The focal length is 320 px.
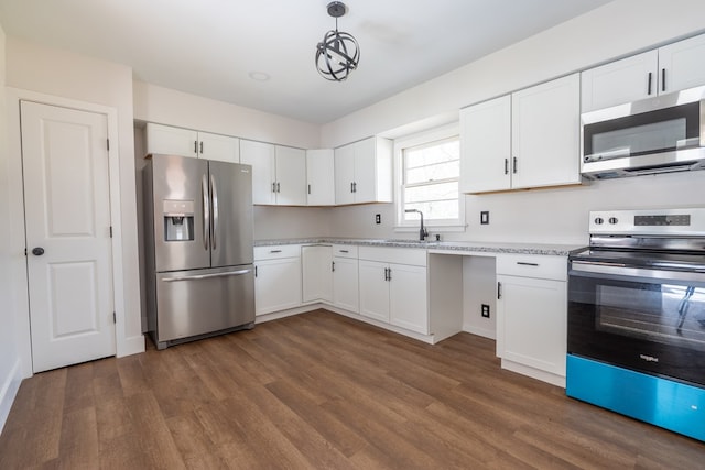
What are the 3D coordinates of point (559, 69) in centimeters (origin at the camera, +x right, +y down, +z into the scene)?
(148, -119, 226)

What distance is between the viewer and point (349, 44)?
7.94 feet

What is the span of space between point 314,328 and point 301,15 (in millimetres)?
2809

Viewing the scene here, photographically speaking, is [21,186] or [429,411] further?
[21,186]

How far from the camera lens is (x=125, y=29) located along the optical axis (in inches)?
89.0

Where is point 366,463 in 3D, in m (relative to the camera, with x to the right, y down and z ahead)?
(0.06, 1.07, 1.47)

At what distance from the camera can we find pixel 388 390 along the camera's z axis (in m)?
2.13

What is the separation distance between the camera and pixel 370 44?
2484mm

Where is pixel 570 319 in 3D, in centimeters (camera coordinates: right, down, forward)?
(135, 53, 196)

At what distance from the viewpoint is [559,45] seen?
226 cm

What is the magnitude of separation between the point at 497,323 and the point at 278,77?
2.92 metres

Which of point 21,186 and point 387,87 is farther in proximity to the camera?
point 387,87

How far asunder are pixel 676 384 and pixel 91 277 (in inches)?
157

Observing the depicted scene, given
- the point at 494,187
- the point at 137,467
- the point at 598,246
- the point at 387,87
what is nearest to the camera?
the point at 137,467

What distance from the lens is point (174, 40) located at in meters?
2.40

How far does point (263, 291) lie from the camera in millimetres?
3592

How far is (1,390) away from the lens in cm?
189

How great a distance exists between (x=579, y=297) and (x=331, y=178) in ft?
10.2

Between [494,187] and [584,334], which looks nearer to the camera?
[584,334]

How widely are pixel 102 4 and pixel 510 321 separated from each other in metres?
3.49

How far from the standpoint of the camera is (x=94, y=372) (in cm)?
245

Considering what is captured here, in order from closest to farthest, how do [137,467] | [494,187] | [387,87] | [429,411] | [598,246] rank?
[137,467] → [429,411] → [598,246] → [494,187] → [387,87]

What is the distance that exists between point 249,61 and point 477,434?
318cm
